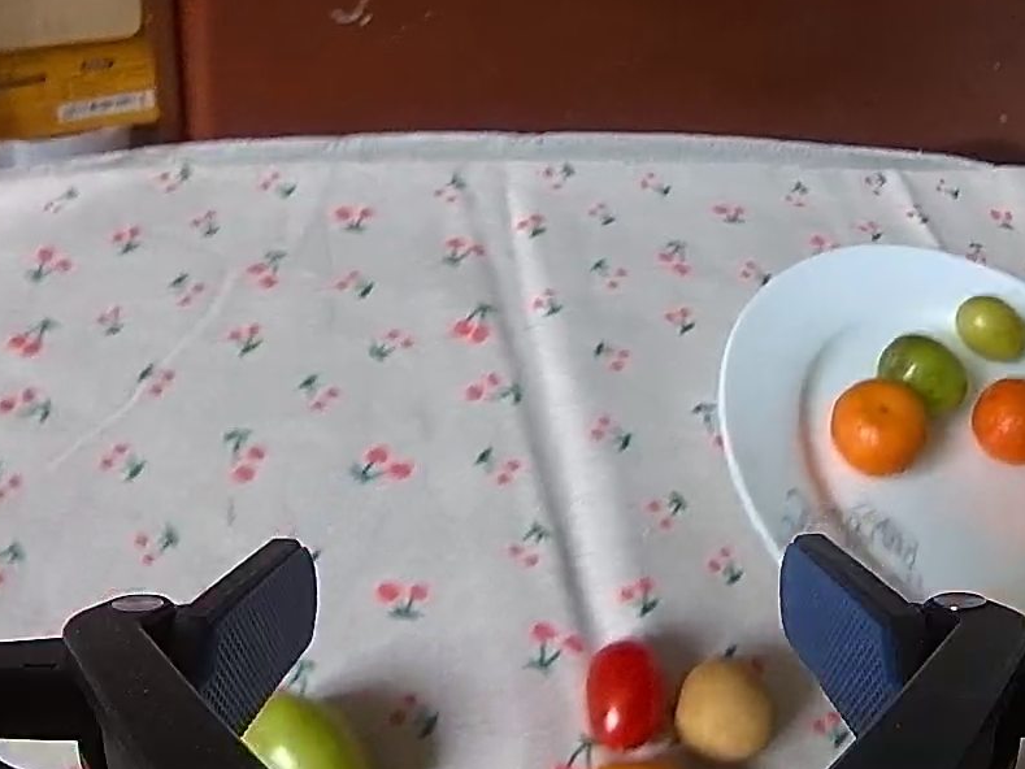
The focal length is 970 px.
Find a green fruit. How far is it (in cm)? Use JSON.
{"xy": [307, 750], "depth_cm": 20.2}
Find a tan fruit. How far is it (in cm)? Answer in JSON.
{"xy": [721, 707], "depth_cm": 23.1}
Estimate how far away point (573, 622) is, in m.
0.263
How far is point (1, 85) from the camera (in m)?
0.444
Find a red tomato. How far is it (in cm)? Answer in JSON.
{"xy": [624, 694], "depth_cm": 23.5}
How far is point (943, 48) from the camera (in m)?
0.408
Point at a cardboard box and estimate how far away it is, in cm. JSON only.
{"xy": [30, 22], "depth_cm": 41.6}
